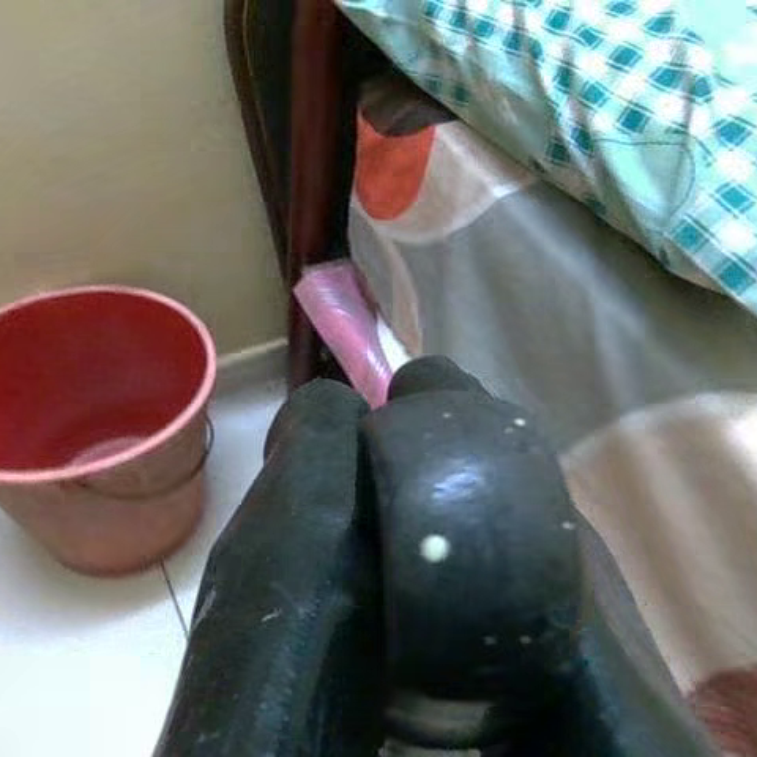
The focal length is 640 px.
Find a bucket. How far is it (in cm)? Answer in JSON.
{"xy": [67, 401], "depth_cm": 80.4}
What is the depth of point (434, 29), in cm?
44.7
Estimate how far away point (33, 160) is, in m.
0.619
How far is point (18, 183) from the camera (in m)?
0.629
